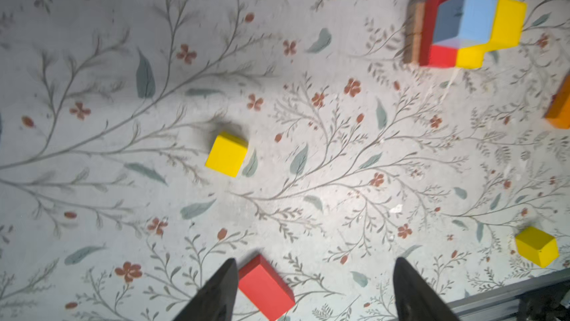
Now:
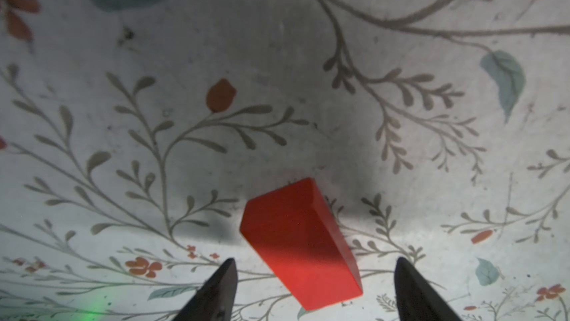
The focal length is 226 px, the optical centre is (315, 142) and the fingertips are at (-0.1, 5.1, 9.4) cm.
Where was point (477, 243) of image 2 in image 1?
[344, 263]
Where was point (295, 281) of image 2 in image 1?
[262, 304]
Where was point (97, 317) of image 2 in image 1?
out of view
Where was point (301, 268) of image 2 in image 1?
[263, 296]
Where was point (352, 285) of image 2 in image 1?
[289, 301]
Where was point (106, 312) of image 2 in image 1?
out of view
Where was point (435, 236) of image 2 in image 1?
[322, 265]
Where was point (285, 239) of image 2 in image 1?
[253, 282]
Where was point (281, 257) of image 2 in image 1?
[253, 292]
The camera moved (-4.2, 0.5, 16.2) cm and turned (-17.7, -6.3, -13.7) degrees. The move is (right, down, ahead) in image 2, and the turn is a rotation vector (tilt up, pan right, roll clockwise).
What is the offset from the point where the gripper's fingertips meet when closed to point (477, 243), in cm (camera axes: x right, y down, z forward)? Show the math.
In image 1: (344, 263)
Lens distortion: small
Corrected for the turn = (344, 263) rotated by (17.7, 6.3, 13.7) degrees = (346, 191)
Disparity in x = 346 - 477 = -131 px
Pixels from centre = 346 - 315 = 31 px
Depth = (focal length * move right - pixels from centre * move ahead) / disparity = (226 * (-4.2) - 31 * 16.2) / (-131) = (-949.2 - 502.2) / (-131) = -1451.4 / (-131) = 11.1 cm
Right of the camera ≈ 8.0 cm
Down from the camera ≈ 4.6 cm
From the fingertips = (right, down, depth) - fingertips = (8.0, 4.6, 11.1) - (-0.1, 5.1, 9.4) = (8.1, -0.5, 1.7) cm
Between the fingers? no
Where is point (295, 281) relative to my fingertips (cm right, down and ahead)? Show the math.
In image 1: (262, 304)
Lens distortion: small, but non-square pixels can throw off triangulation
Depth by eye ≈ 9.7 cm
Right of the camera ≈ -0.9 cm
Down from the camera ≈ 5.6 cm
From the fingertips = (right, down, depth) - fingertips = (-0.9, 5.6, 9.7) - (-0.1, 5.1, 9.4) = (-0.8, 0.5, 0.3) cm
Between the fingers? yes
